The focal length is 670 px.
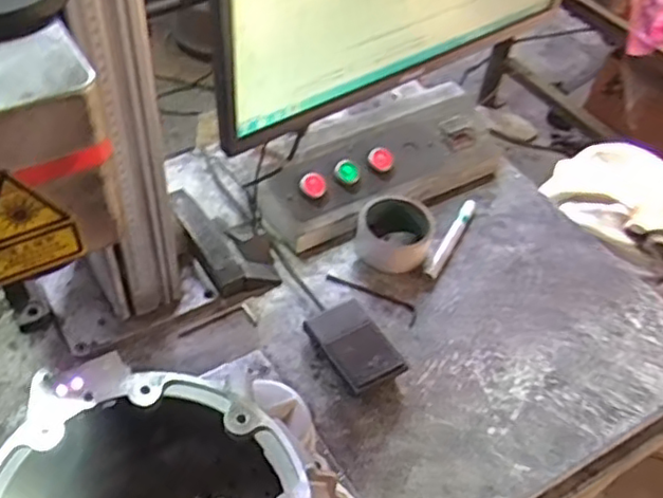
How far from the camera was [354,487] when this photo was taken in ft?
2.049

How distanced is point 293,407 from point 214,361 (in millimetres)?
143

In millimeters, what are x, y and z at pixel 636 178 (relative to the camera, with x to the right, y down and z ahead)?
(552, -125, 1291)

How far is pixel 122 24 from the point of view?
49.4 cm

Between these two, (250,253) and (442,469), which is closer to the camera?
(442,469)

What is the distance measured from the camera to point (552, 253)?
886 millimetres

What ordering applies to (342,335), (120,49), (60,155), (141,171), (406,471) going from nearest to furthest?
1. (60,155)
2. (120,49)
3. (141,171)
4. (406,471)
5. (342,335)

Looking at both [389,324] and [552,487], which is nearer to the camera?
[552,487]

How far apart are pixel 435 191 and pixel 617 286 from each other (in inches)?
9.91

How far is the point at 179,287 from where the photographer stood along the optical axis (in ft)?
2.479

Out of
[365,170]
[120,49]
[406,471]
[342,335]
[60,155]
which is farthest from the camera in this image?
[365,170]

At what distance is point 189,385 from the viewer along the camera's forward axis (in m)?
0.537

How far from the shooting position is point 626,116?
2.512 metres

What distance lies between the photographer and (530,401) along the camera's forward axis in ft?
2.373

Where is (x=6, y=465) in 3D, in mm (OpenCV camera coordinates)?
(-247, 165, 484)

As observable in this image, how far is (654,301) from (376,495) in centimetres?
43.7

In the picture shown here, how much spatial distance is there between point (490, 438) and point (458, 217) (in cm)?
31.3

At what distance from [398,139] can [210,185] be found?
252 millimetres

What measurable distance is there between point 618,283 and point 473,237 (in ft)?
0.597

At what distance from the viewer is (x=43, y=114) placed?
27.4 centimetres

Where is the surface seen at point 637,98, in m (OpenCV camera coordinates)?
(1.005, -0.489, 2.369)

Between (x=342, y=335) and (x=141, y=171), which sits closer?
(x=141, y=171)

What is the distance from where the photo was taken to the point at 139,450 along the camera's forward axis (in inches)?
24.55
